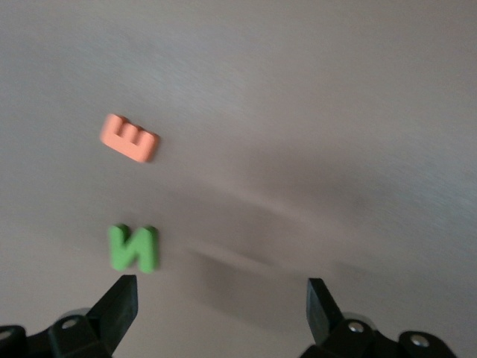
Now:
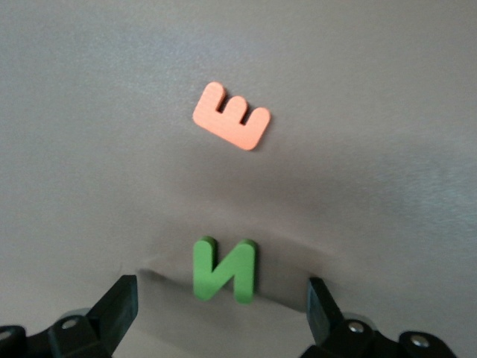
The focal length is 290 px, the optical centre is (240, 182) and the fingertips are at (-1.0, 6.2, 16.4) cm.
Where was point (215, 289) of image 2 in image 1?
[128, 262]
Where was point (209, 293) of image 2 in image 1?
[124, 265]
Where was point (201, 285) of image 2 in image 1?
[117, 259]
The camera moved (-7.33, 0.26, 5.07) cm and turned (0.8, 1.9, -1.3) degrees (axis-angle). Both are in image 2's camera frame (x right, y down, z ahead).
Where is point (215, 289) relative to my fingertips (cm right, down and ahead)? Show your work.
In image 1: (128, 262)
Lens distortion: small
With the camera's turn undone = (128, 262) rotated by (-0.8, -1.9, 1.3) degrees = (114, 265)
Disparity in x = 114 - 215 = -101 px
Pixels from centre = 114 - 240 = -126 px
Depth = (focal length * move right - pixels from centre * move ahead) / disparity = (290 * (-7.33) - (-126) * 5.07) / (-101) = (-2125.7 - (-638.82)) / (-101) = -1486.88 / (-101) = 14.7 cm
Right of the camera = (x - centre x) * depth / focal length = (215 - 240) * 14.7 / 290 = -1.3 cm
Down from the camera = (y - centre y) * depth / focal length = (289 - 182) * 14.7 / 290 = 5.4 cm
Offset = (right, down, depth) - fingertips = (-1.3, 5.4, 14.7) - (-1.0, 6.2, 16.4) = (-0.3, -0.8, -1.7) cm
Between the fingers? yes
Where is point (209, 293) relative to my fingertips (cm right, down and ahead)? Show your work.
In image 1: (124, 265)
Lens distortion: small
With the camera's turn undone = (124, 265) rotated by (-0.8, -1.9, 1.3) degrees = (110, 268)
Disparity in x = 110 - 209 = -99 px
Pixels from centre = 110 - 240 = -130 px
Depth = (focal length * move right - pixels from centre * move ahead) / disparity = (290 * (-7.33) - (-130) * 5.07) / (-99) = (-2125.7 - (-659.1)) / (-99) = -1466.6 / (-99) = 14.8 cm
Right of the camera = (x - centre x) * depth / focal length = (209 - 240) * 14.8 / 290 = -1.6 cm
Down from the camera = (y - centre y) * depth / focal length = (293 - 182) * 14.8 / 290 = 5.7 cm
Offset = (right, down, depth) - fingertips = (-1.6, 5.7, 14.8) - (-1.0, 6.2, 16.4) = (-0.6, -0.5, -1.6) cm
Between the fingers? yes
